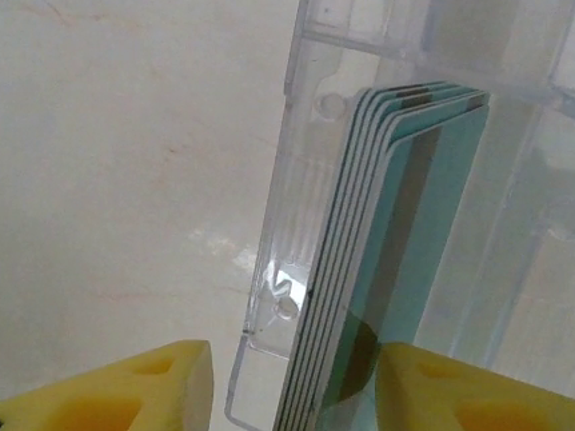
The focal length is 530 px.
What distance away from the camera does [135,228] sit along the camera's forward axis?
0.164 metres

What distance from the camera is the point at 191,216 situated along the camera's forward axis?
157mm

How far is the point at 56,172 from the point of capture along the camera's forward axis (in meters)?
0.164

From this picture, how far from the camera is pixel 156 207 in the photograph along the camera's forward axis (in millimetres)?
159

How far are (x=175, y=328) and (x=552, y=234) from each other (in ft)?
0.380

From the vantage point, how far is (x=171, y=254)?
16.3 centimetres

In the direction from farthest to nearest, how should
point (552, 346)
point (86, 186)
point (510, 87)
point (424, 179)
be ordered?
point (86, 186) > point (552, 346) > point (510, 87) > point (424, 179)

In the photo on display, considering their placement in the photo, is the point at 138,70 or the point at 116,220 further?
the point at 116,220

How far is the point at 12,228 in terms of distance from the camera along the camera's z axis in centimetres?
17.7

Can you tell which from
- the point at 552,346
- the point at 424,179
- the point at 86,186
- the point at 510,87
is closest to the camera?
the point at 424,179

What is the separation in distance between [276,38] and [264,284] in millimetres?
71

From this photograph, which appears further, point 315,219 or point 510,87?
point 315,219

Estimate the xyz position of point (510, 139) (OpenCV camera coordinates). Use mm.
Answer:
(54, -18, 125)

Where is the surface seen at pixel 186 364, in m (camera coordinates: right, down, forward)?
(-0.015, 0.022, 0.081)

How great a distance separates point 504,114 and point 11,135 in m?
0.145

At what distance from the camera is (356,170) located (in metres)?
0.074

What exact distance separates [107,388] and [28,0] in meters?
0.122

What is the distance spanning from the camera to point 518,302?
13.9cm

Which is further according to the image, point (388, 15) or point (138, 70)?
point (138, 70)

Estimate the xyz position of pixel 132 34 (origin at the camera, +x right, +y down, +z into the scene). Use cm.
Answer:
(-4.3, -5.0, 14.1)

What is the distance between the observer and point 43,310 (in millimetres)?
186

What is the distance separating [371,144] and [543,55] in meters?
0.070

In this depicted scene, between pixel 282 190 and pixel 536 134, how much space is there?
0.066m
